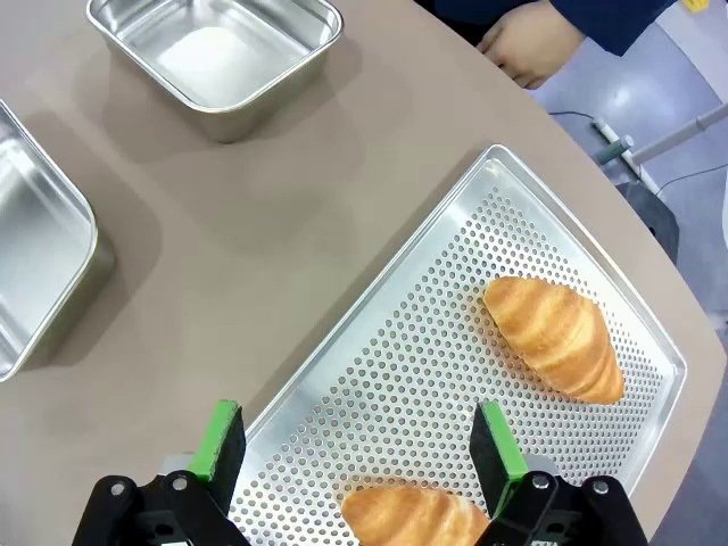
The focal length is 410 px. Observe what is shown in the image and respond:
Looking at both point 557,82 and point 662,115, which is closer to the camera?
point 557,82

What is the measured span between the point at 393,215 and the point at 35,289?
26.2cm

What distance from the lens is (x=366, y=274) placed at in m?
0.276

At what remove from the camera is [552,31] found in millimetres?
369

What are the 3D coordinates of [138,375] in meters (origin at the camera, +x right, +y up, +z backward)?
(-0.146, -0.061, -0.233)

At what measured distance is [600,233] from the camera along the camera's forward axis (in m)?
0.329

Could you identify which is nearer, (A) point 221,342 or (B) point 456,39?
(A) point 221,342

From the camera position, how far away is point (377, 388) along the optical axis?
0.265m

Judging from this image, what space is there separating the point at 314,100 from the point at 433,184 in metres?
0.110

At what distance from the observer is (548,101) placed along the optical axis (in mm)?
1480

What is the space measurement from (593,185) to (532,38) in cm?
19.5

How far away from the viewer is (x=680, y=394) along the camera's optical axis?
329 millimetres

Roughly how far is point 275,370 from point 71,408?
149 millimetres

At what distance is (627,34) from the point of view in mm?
328

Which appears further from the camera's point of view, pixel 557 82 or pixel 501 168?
pixel 557 82

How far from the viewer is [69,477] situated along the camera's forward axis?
20.9 cm

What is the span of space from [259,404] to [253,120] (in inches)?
7.29

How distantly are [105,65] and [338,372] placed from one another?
0.306 m

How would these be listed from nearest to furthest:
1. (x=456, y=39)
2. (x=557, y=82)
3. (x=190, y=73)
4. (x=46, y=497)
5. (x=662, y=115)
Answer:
(x=46, y=497), (x=190, y=73), (x=456, y=39), (x=557, y=82), (x=662, y=115)

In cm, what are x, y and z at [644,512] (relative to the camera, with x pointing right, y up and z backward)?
(28.3, -23.4, -30.1)

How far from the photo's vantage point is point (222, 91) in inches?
10.83

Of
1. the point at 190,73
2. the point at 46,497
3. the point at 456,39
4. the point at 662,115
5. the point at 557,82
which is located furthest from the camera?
the point at 662,115

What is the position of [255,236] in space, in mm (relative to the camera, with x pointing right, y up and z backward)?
(-72, 30, -264)
